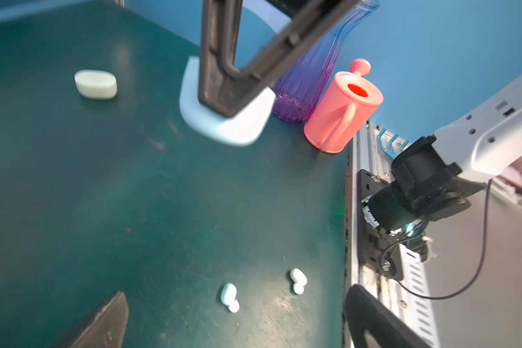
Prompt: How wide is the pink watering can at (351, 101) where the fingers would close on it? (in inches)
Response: Edge to edge, the pink watering can at (351, 101) spans 3.6 inches.

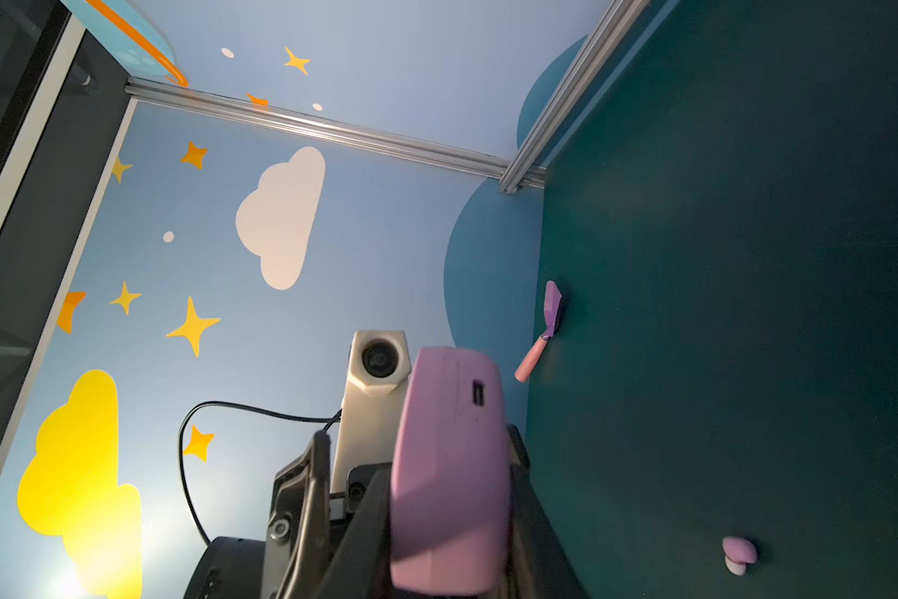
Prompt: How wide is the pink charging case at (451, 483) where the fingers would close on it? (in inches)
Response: Edge to edge, the pink charging case at (451, 483) spans 1.0 inches.

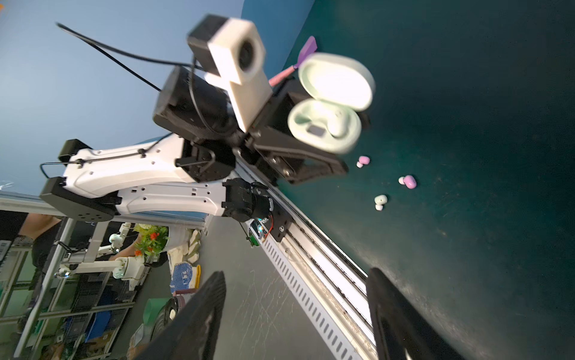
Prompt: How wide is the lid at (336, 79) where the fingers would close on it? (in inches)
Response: Edge to edge, the lid at (336, 79) spans 1.3 inches.

